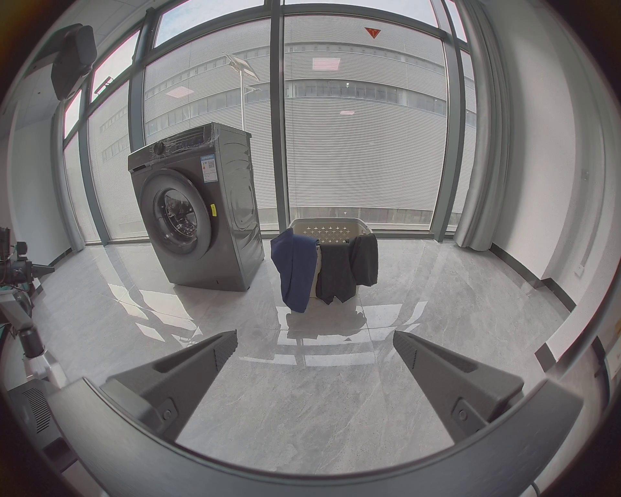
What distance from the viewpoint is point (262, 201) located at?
141.1 centimetres

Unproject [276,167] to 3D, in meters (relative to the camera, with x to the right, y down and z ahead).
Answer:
(-0.250, -0.588, 1.145)

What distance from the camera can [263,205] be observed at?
56.36 inches

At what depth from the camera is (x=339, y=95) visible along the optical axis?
1008 millimetres

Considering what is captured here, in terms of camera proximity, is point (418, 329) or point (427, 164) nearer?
point (418, 329)

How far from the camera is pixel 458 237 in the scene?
1278 mm

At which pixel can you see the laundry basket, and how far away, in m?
(329, 229), 0.927 m

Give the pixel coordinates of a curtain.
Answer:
(484, 128)

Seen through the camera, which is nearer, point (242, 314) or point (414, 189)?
point (242, 314)

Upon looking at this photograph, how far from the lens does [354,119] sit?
109.7cm

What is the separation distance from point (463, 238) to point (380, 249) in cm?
85.1

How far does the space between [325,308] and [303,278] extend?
217mm

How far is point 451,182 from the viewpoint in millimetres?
1149

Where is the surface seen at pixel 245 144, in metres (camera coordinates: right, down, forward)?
(-0.354, -0.566, 0.794)

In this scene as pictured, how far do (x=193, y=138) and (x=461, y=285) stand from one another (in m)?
1.63

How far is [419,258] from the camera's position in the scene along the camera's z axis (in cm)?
117.2

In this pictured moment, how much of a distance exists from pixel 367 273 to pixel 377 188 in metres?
0.98

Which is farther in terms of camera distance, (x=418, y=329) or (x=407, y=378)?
(x=418, y=329)

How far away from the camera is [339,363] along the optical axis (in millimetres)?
548
